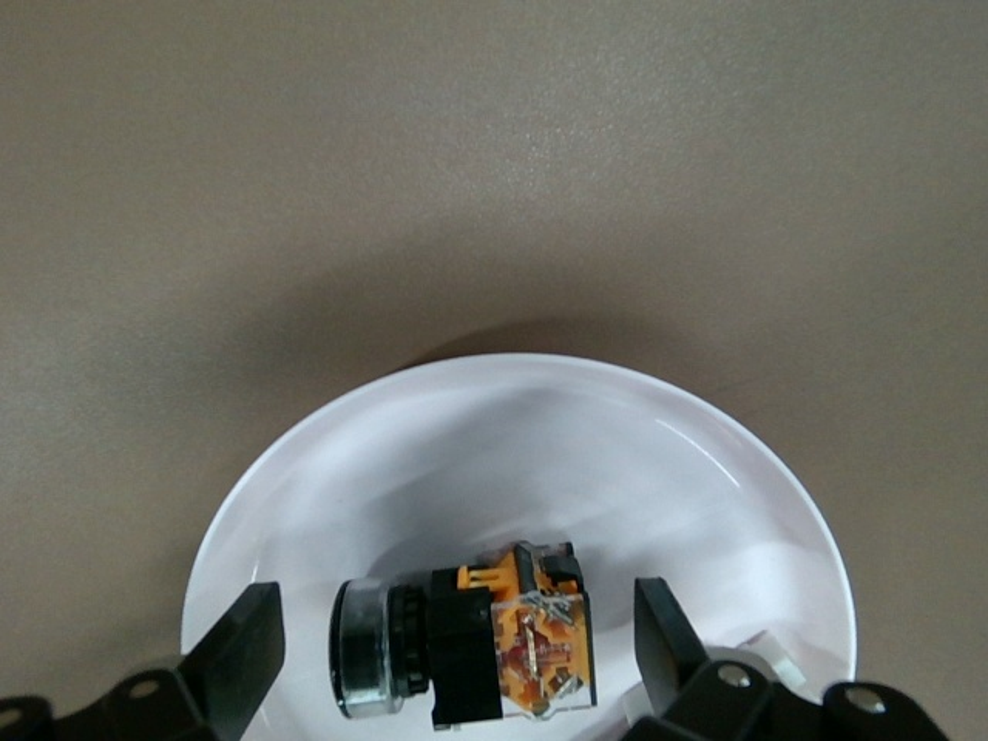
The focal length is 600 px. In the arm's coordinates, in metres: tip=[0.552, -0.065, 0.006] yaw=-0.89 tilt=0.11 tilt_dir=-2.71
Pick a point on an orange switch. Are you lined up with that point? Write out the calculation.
Orange switch: pixel (463, 653)
Spot straight below the gripper: (458, 590)
Error right in the image ≈ 0.002 m
Error up in the image ≈ -0.008 m
Image right, in the arm's axes = (cos(yaw), sin(yaw)) = (cos(-0.89), sin(-0.89)) = (0.629, -0.777)
Image up, in the arm's axes = (-sin(yaw), cos(yaw)) = (0.777, 0.629)
Move = error right · image right + error up · image up = 0.002 · (0.629, -0.777) + (-0.008) · (0.777, 0.629) = (-0.005, -0.007) m
New position = tip + move = (0.552, -0.065) + (-0.005, -0.007) = (0.547, -0.072) m
Length of the move = √((-0.005)² + (-0.007)²) = 0.009 m
Lined up (within 0.02 m)? 0.009 < 0.02, so yes
